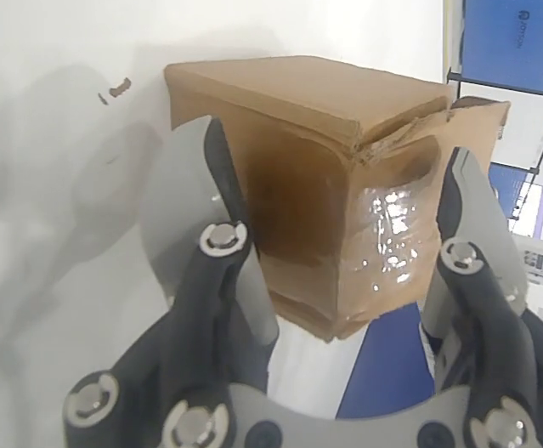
What's the z-distance of the point at x=12, y=258 from the camera? Report lengths in centimetres.

12.7

What distance is the point at x=456, y=68 from the camera at? Report lengths in centimetres.

365.7

Looking from the camera, how much further away is the point at x=409, y=14 than the point at x=15, y=116? Report lengths in centimetres.

24.5

